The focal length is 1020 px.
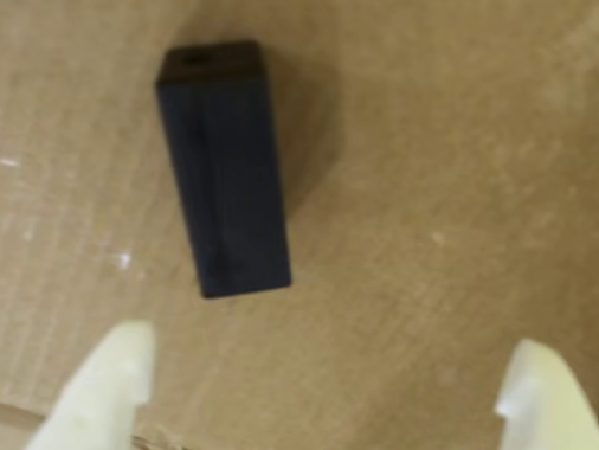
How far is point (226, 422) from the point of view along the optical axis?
0.195 metres

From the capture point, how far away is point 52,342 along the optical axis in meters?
0.180

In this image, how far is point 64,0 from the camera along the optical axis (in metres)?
0.143

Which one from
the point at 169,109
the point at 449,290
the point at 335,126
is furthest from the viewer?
the point at 449,290

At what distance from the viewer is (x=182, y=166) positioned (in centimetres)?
13.4

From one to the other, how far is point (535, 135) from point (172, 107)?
6.4 centimetres

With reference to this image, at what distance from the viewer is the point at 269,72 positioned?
0.151 metres

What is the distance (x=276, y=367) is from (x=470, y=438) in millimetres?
46

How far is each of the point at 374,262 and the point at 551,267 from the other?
32 millimetres

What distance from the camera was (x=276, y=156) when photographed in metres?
0.136

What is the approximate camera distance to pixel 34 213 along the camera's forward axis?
0.164 metres

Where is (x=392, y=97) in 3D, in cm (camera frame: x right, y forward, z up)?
(1.4, 15.6, 2.0)

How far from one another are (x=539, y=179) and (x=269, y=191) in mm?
53

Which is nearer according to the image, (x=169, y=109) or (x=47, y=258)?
(x=169, y=109)

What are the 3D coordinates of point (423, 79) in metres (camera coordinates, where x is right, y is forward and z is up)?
(0.019, 0.154, 0.022)

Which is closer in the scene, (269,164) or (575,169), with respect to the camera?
(269,164)

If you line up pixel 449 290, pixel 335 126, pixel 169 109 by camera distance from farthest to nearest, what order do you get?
pixel 449 290 → pixel 335 126 → pixel 169 109

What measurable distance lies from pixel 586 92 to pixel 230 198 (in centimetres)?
6.1

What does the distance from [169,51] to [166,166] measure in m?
0.021

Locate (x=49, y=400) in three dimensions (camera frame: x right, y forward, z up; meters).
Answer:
(-0.046, 0.188, -0.033)

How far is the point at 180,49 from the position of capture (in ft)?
0.482

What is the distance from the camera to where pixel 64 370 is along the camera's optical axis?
0.183 meters
